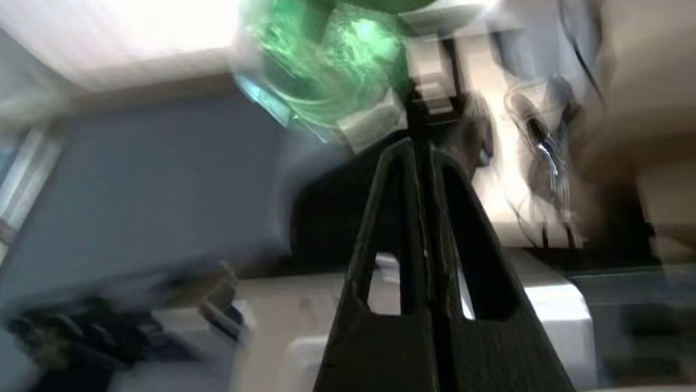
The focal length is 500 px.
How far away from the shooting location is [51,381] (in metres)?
0.495

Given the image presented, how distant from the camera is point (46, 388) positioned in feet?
1.618

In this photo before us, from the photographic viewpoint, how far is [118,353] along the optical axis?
1.643ft

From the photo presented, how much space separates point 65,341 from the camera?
50.0cm

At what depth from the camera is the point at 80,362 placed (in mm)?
499
